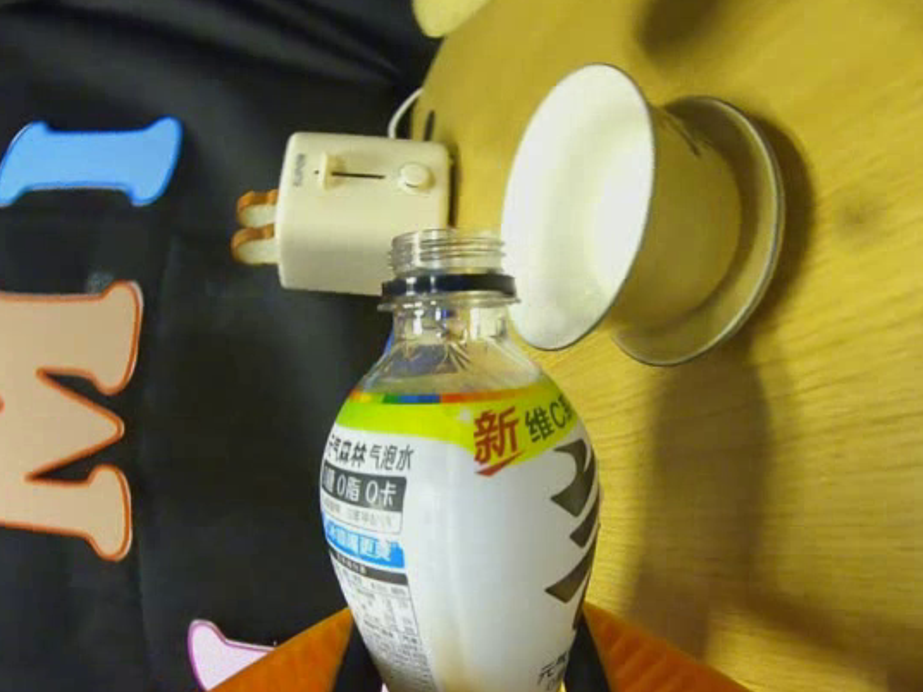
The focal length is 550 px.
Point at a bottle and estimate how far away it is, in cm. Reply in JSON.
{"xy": [462, 498], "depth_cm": 8.9}
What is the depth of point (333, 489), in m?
0.099
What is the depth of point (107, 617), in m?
0.468
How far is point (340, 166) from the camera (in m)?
0.395
